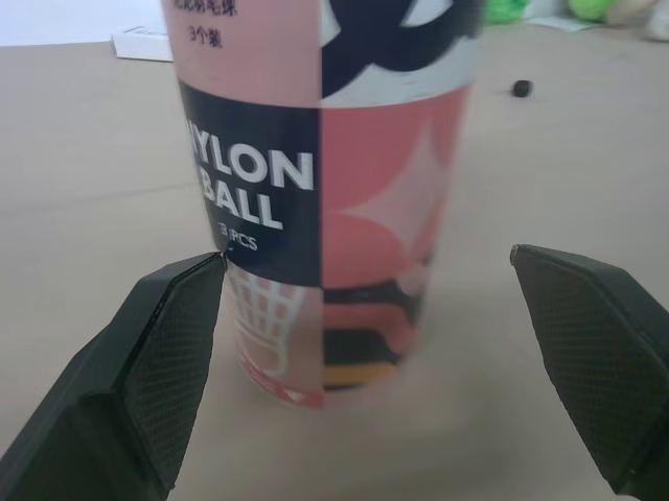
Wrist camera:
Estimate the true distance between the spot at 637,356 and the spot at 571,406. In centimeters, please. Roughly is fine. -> 2
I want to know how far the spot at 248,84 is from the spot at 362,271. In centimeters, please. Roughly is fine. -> 5
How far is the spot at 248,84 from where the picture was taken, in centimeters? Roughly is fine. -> 7
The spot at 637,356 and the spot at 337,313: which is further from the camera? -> spot at 337,313
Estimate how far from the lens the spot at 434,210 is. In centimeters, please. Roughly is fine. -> 10
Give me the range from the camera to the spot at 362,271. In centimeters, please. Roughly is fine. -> 10
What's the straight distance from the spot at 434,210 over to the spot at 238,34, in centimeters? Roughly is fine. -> 6
